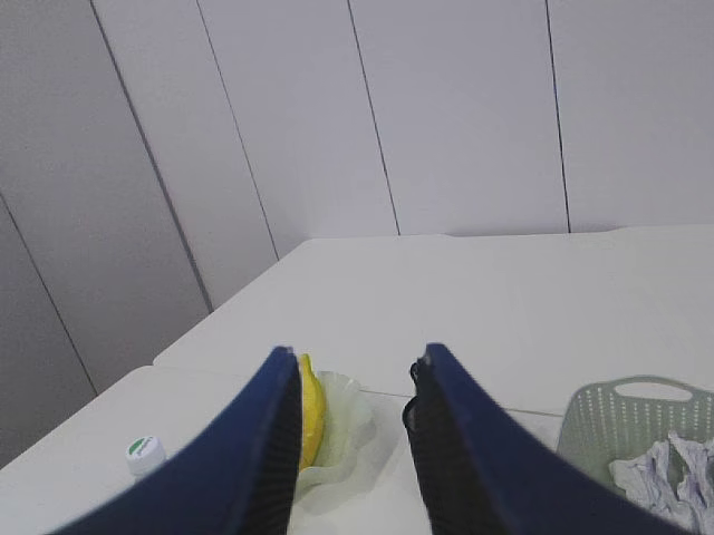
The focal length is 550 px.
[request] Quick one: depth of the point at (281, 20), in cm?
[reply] 128.4
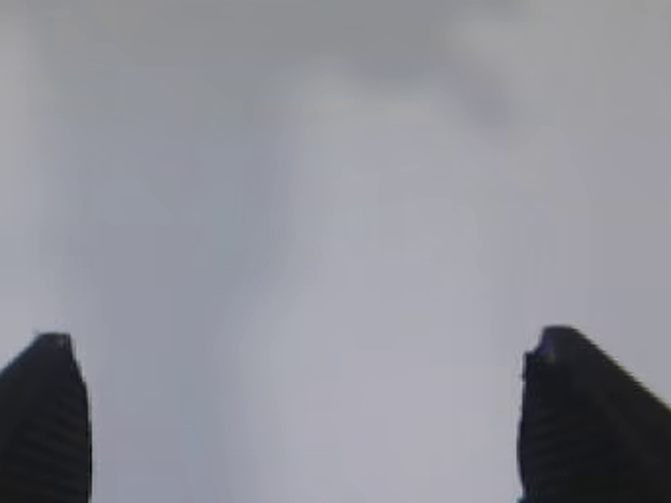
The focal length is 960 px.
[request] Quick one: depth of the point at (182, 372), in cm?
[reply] 28.6
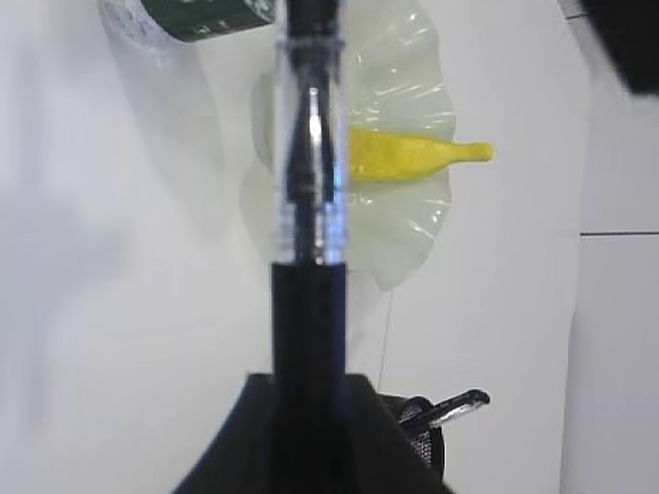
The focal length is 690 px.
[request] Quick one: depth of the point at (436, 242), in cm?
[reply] 68.3
